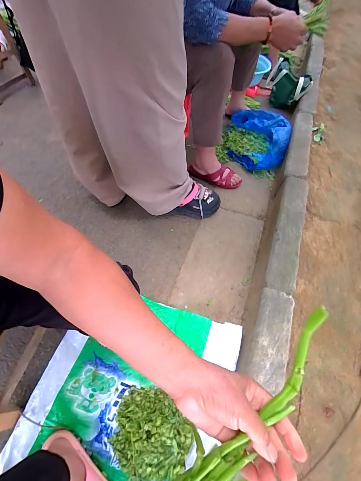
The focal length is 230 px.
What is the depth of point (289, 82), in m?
1.183
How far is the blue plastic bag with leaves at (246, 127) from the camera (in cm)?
108.9
